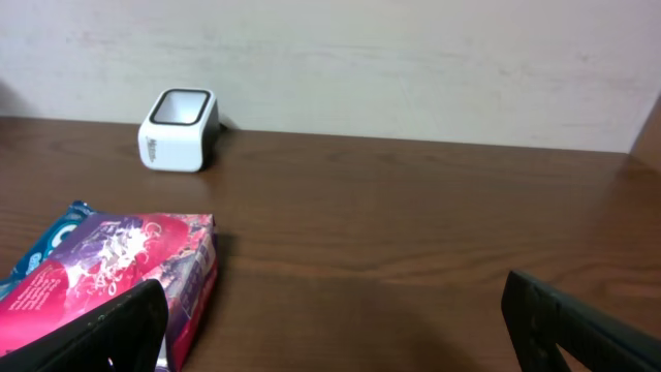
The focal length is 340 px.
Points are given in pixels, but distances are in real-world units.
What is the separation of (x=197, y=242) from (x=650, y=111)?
0.734 meters

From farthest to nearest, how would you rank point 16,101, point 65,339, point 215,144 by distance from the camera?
point 16,101, point 215,144, point 65,339

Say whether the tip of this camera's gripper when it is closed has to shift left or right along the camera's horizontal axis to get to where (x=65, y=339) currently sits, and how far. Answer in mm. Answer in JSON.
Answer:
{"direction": "left", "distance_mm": 50}

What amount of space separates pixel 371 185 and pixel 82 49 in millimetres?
524

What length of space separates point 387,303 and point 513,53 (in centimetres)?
45.8

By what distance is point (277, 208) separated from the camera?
40.9cm

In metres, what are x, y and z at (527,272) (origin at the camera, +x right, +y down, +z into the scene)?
(0.201, 0.088, 0.334)

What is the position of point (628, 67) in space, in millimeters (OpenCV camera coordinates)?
(480, -186, 530)

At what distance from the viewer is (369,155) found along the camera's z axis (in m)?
0.543

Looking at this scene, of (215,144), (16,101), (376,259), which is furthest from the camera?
(16,101)

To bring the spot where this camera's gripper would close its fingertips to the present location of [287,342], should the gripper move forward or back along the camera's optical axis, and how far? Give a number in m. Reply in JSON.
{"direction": "forward", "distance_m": 0.164}

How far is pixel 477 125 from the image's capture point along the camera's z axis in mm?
588

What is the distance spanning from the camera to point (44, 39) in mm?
543

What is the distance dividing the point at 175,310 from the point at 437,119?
50.8cm

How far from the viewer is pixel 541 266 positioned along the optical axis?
1.124 feet

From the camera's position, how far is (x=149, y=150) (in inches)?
17.75

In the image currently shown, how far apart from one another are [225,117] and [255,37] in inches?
5.85

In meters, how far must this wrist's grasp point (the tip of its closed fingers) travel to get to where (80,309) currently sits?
0.199

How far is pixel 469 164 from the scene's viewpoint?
0.530 meters

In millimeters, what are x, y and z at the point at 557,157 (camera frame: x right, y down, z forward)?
(393, -46, 569)

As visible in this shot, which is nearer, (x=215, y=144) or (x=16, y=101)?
(x=215, y=144)

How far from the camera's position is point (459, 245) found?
0.365 metres

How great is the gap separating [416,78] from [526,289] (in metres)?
0.519

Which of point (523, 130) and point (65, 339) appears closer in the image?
point (65, 339)

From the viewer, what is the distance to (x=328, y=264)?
33.2 centimetres

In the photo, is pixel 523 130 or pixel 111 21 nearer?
pixel 111 21

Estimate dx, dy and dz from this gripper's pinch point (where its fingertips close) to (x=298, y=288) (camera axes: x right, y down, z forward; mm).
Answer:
(-26, 60, 210)
